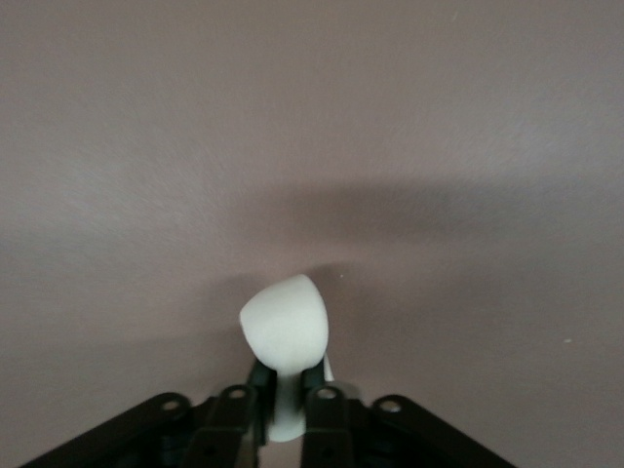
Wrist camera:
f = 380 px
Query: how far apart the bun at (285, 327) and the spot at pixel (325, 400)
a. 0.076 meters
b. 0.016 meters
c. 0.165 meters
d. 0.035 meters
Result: d. 0.035 meters
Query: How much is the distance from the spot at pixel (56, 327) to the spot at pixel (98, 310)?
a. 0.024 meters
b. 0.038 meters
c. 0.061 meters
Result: a. 0.024 meters
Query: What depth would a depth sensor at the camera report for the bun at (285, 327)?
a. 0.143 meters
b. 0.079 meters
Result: a. 0.143 meters
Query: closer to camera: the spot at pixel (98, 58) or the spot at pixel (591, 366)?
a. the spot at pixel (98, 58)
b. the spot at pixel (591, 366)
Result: a. the spot at pixel (98, 58)
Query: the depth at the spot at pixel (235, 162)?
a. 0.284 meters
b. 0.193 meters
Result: b. 0.193 meters
